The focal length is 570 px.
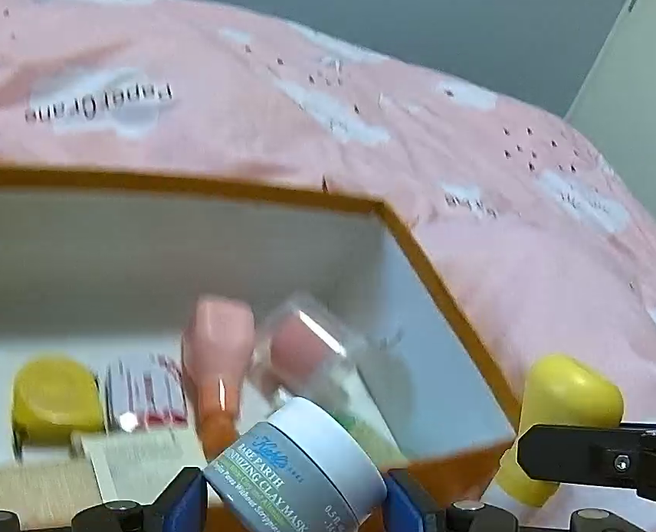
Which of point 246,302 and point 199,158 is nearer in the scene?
point 246,302

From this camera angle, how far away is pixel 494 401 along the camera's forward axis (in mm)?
335

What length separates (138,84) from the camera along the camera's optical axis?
0.609 meters

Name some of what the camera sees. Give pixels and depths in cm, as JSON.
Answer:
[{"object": "yellow round tub", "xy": [58, 398], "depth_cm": 29.1}, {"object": "white lid", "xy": [327, 448], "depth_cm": 12.5}, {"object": "pink bottle", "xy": [215, 356], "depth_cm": 35.1}]

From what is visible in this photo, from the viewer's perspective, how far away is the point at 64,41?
613 millimetres

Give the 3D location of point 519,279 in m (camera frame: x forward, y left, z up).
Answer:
(0.458, -0.159, -0.008)

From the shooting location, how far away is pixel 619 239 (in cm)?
93.3

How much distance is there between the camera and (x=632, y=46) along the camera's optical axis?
228.7cm

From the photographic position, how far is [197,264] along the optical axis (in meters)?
0.398

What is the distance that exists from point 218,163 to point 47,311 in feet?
0.897

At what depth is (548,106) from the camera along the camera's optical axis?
261.9 cm

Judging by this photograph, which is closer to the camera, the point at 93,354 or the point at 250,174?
the point at 93,354

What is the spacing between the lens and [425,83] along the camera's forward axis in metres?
1.254

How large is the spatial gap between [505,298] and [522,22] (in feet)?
7.553

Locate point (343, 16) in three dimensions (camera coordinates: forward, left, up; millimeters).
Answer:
(2105, -69, 987)

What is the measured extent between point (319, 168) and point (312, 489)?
0.545m

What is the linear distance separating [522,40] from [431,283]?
7.810 feet
